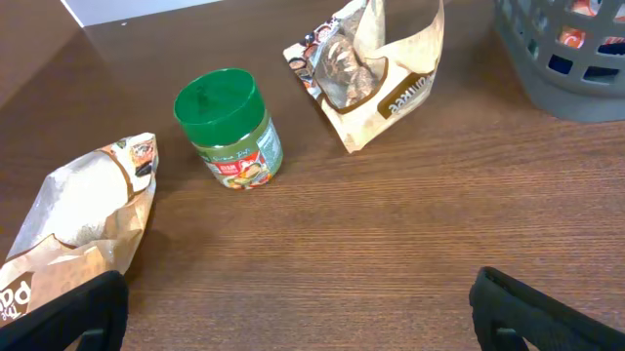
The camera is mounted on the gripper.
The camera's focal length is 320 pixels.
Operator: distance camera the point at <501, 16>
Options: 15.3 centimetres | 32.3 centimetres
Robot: 32.3 centimetres
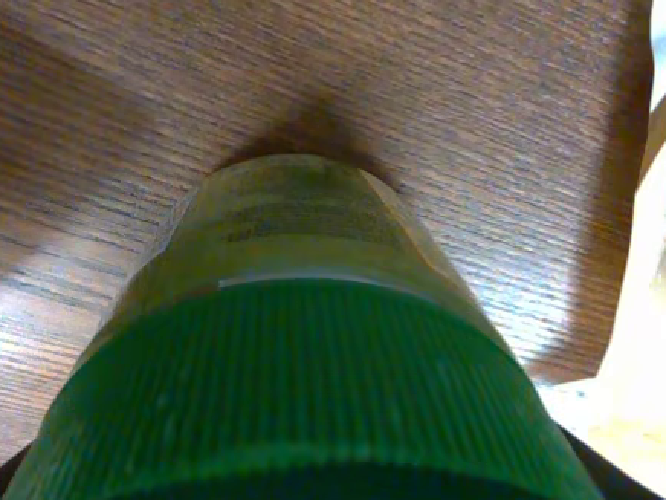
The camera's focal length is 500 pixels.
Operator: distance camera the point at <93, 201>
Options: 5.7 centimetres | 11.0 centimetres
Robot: 11.0 centimetres
